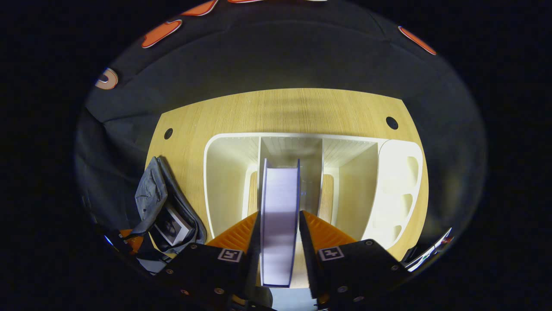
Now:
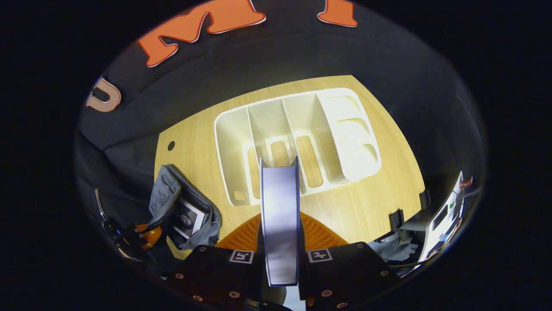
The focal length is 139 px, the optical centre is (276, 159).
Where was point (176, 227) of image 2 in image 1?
[160, 230]
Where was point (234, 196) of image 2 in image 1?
hidden
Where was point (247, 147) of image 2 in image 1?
[252, 170]
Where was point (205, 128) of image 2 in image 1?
[208, 124]
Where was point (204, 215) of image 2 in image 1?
[189, 230]
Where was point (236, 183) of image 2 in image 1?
[227, 221]
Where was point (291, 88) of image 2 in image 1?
[330, 96]
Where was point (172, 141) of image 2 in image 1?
[170, 129]
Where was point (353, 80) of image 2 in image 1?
[402, 108]
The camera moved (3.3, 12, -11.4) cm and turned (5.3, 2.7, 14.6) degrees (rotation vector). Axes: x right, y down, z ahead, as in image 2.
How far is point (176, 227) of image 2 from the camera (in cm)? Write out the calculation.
In image 1: (160, 230)
Lens distortion: too large to triangulate
Estimated depth ≈ 36.4 cm
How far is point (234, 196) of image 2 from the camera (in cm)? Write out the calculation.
In image 1: hidden, so can't triangulate
Estimated depth ≈ 31.9 cm
